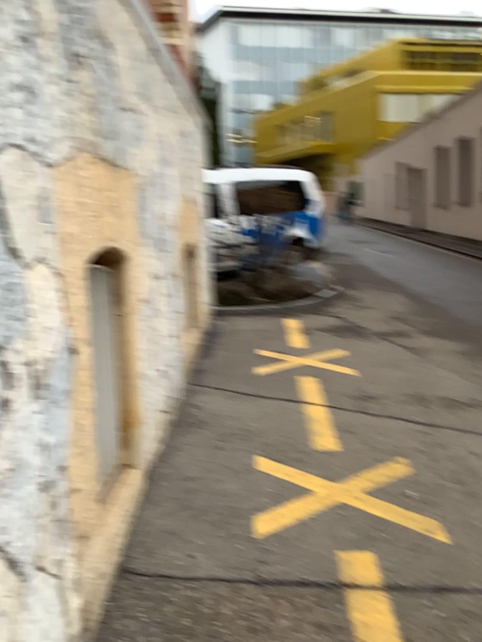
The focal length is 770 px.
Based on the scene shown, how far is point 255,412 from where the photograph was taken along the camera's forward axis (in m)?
4.98

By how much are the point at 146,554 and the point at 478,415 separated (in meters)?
2.66

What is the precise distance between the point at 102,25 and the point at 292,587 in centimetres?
220

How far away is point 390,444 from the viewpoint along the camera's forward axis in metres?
4.38

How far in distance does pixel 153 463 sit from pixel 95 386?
1165mm

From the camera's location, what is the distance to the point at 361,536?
3.27 m

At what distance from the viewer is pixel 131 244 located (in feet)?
10.9

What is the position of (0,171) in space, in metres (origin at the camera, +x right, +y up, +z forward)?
(-0.55, 0.34, 1.72)

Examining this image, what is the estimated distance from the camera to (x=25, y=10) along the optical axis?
1904mm

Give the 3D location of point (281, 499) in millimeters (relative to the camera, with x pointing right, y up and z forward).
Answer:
(188, -839, 3642)

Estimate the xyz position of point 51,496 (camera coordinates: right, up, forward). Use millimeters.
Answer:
(-508, -469, 2048)

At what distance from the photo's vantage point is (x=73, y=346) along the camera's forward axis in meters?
2.38

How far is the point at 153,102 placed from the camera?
13.4ft

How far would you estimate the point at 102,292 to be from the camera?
3.12 meters

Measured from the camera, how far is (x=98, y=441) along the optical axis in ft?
9.44
